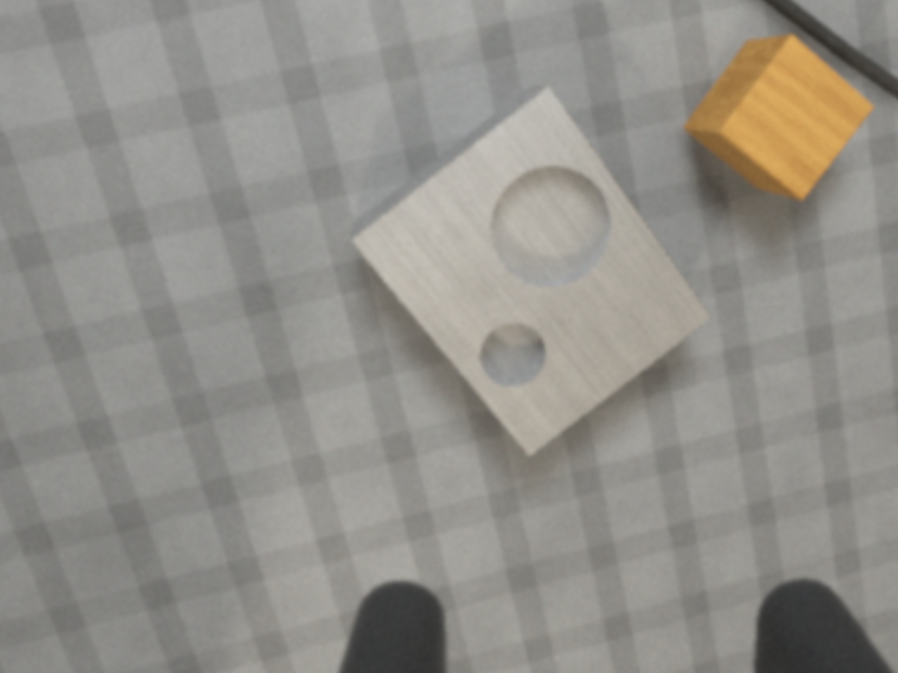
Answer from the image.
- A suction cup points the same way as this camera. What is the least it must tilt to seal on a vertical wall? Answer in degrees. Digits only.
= 74
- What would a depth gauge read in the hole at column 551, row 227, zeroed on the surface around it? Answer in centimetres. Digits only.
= 1
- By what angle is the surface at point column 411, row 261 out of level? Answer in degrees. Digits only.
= 0
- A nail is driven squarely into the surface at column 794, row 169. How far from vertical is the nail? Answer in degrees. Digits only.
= 1
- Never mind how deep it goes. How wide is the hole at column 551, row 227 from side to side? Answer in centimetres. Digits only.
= 4
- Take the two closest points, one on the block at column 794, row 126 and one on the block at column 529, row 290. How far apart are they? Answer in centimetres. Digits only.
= 4
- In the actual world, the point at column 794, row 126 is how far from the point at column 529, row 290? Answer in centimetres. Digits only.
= 11
